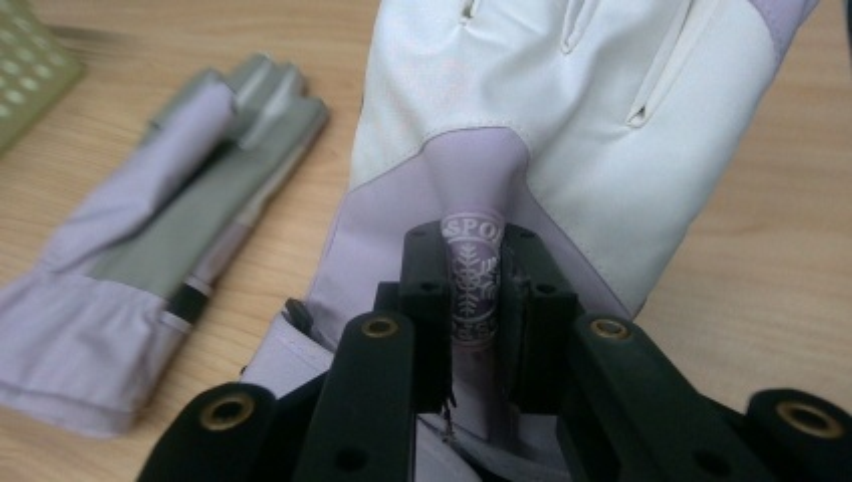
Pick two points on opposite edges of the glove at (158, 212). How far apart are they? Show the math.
Physical span ≈ 24.8 cm
Opposite edges: (30, 415), (257, 57)
Apparent span = √((257 - 30)² + (415 - 57)²) = 424 px
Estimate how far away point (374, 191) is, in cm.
14.0
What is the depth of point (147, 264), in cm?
21.6
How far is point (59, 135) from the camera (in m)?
0.341
